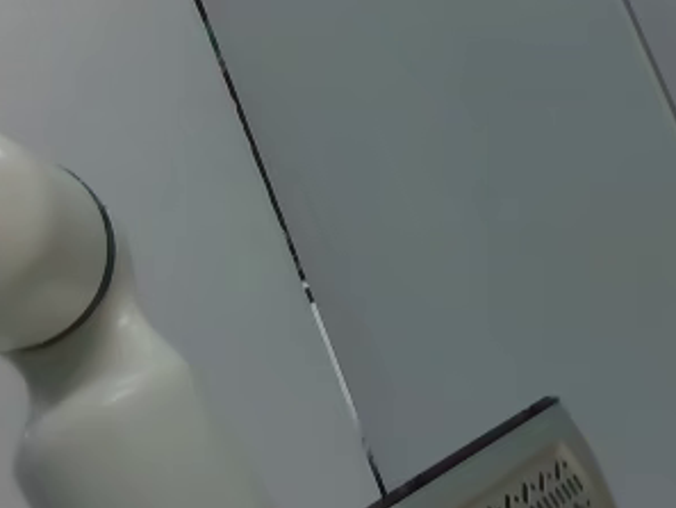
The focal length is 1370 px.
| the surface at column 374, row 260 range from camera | 988 millimeters |
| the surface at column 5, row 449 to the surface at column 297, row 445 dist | 205 millimeters |
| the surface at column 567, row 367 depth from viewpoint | 839 millimeters |
